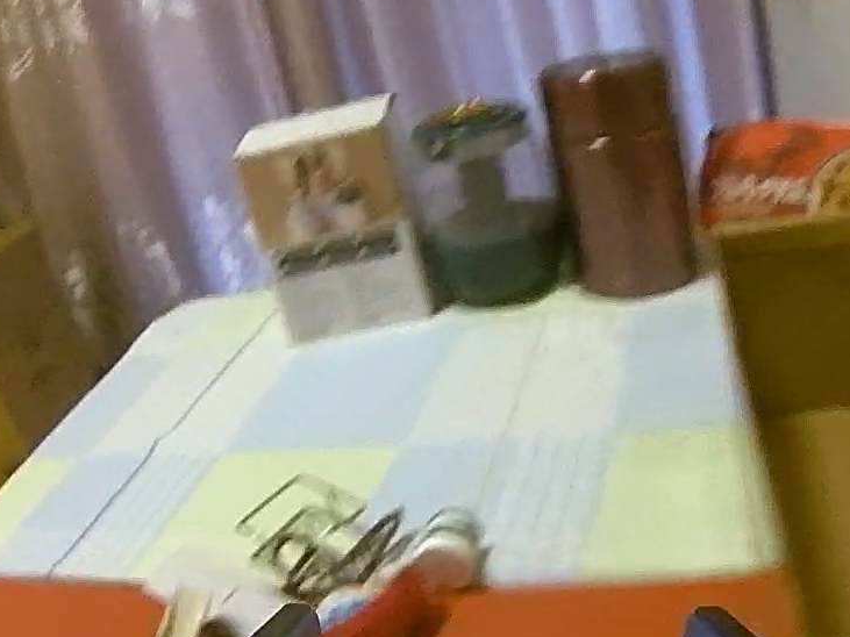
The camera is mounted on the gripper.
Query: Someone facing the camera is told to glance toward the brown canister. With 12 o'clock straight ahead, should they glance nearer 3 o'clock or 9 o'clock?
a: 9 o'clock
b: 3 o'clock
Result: a
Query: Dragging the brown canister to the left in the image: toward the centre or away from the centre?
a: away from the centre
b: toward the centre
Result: b
